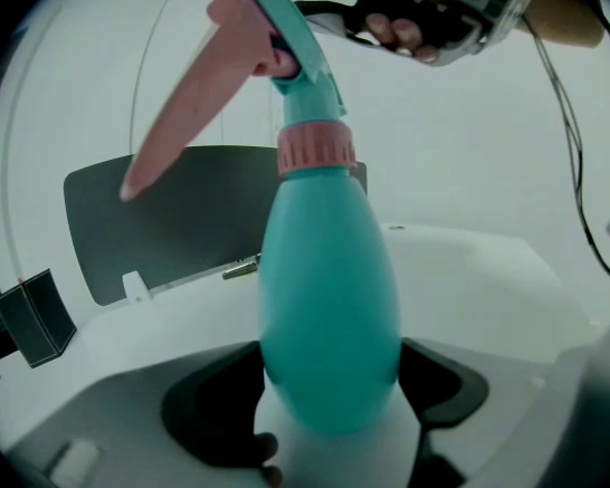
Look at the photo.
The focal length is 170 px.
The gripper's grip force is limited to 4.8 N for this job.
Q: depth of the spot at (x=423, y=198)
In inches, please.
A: around 24.3 inches
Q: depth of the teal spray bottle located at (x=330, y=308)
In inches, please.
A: around 2.5 inches
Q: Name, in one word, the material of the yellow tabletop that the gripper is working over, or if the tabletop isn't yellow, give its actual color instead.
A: White
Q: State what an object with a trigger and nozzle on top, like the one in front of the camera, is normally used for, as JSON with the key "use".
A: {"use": "spraying liquid"}
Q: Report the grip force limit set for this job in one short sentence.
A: The grip force limit is 4.8 N.
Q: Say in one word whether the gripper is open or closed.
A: Open
